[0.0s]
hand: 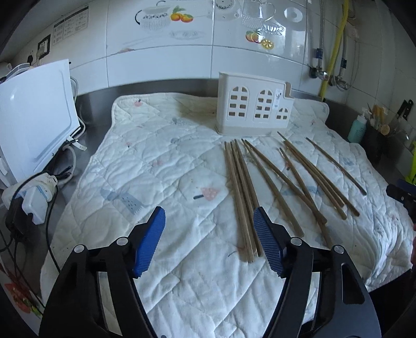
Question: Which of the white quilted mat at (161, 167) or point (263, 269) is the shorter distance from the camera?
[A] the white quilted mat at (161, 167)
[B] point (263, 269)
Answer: [B] point (263, 269)

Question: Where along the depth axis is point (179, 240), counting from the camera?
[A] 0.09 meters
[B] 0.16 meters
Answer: [B] 0.16 meters

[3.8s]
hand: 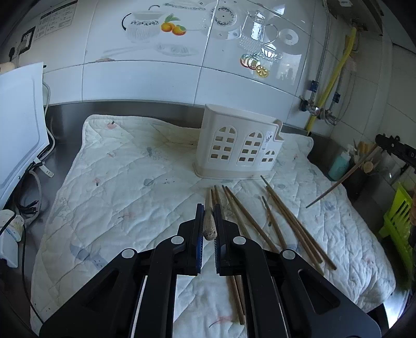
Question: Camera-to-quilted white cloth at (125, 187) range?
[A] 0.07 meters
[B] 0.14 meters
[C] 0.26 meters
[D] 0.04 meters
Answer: [C] 0.26 meters

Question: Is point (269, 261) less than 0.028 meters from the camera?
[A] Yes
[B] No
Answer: [B] No

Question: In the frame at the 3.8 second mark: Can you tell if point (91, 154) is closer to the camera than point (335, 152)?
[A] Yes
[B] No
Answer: [A] Yes

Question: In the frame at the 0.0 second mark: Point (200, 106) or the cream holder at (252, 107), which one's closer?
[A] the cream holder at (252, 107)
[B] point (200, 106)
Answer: [A] the cream holder at (252, 107)

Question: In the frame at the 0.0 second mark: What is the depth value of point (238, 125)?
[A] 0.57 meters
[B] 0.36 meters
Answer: [B] 0.36 meters

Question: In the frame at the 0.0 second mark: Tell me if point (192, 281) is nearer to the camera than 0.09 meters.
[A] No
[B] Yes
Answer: [A] No

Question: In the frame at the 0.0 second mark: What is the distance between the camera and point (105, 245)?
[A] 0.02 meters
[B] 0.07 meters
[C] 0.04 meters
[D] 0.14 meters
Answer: [D] 0.14 meters

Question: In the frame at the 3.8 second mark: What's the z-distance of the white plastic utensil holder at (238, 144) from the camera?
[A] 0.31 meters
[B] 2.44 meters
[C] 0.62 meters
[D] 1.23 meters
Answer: [A] 0.31 meters

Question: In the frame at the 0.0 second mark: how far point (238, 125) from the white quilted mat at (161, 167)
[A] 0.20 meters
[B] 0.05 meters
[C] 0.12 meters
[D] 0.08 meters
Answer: [A] 0.20 meters

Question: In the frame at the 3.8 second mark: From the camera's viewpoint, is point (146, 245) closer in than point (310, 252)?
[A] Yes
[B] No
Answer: [A] Yes

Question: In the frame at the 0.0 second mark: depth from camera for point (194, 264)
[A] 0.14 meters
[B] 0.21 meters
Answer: [A] 0.14 meters

